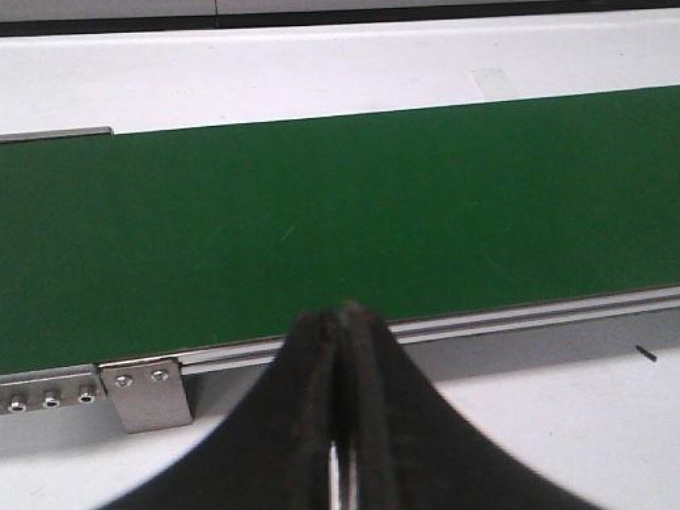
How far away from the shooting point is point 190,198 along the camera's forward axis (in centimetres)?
34.9

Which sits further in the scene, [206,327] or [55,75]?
[55,75]

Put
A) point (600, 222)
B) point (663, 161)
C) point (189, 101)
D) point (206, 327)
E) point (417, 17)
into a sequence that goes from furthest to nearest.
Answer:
point (417, 17) → point (189, 101) → point (663, 161) → point (600, 222) → point (206, 327)

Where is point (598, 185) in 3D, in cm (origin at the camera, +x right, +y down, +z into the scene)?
(14.9, -4.0, 37.1)

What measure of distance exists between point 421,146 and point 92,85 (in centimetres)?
28.2

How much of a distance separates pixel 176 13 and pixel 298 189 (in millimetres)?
288

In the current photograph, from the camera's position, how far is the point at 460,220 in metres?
0.349

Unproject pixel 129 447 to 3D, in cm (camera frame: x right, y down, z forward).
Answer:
(-10.8, 9.8, 33.8)

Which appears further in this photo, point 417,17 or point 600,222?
point 417,17

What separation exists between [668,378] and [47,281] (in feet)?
1.119

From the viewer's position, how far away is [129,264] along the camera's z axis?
321 mm

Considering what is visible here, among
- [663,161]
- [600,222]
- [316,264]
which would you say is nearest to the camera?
[316,264]

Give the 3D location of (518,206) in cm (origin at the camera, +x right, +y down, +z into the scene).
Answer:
(9.9, -2.7, 35.8)

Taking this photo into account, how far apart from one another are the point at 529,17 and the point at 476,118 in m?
0.258

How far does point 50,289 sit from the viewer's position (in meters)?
0.310

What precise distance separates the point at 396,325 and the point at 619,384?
0.152 meters

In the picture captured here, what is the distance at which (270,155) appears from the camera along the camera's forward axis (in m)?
0.372

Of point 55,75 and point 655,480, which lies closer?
point 655,480

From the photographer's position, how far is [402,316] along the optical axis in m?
0.311

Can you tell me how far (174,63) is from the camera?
527mm

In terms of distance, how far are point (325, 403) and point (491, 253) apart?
26.2 cm

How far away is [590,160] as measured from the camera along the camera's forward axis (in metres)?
0.384

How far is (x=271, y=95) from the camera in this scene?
51.1cm
